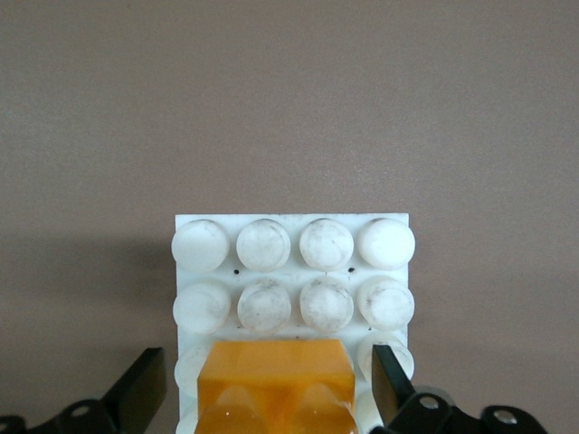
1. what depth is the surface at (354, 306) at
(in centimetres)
18.9 cm
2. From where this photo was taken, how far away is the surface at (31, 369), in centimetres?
19.2 cm
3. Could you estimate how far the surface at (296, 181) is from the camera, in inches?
7.7 in
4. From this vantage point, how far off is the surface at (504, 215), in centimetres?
20.2 cm
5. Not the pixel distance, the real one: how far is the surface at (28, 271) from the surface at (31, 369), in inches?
2.1 in
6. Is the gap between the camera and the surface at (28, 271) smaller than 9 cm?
Nope
